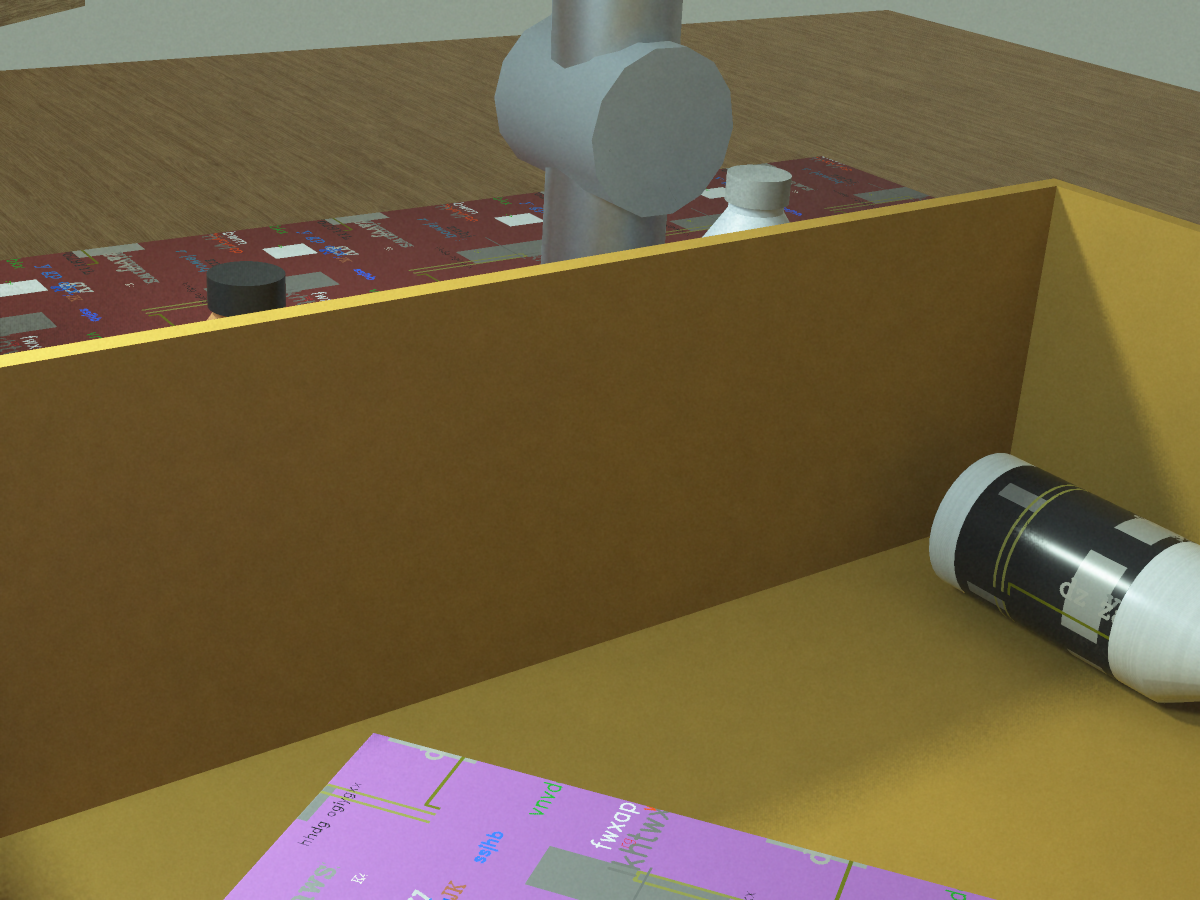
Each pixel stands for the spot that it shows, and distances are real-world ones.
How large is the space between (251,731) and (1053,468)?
15.98 inches

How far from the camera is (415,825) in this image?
19.76 inches

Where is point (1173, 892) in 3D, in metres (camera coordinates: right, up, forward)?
(0.196, -0.151, 0.588)

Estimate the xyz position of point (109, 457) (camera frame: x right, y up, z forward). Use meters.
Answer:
(-0.156, -0.002, 0.549)

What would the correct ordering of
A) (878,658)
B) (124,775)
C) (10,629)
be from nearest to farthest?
(10,629), (124,775), (878,658)

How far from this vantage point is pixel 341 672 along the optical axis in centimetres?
63.9

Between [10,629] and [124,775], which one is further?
[124,775]

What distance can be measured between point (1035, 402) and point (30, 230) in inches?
121.64

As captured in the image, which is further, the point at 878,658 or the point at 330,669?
the point at 878,658

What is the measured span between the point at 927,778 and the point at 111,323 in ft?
1.965

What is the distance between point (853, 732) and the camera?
2.187 feet

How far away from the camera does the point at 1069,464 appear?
812 millimetres

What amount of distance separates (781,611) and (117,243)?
299.6 cm

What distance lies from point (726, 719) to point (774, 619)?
8.5 cm

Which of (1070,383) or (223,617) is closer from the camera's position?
(223,617)

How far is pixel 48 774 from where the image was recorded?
57.9cm

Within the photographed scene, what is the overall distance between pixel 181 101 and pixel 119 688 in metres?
4.290

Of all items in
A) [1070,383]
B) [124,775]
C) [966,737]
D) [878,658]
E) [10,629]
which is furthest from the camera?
[1070,383]

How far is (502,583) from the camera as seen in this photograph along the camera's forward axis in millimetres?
671

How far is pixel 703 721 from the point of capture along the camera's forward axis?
2.189ft

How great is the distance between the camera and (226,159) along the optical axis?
4.137m

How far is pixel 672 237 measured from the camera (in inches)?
49.36

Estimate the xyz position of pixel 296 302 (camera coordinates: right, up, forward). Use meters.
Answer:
(-0.190, 0.092, 1.080)
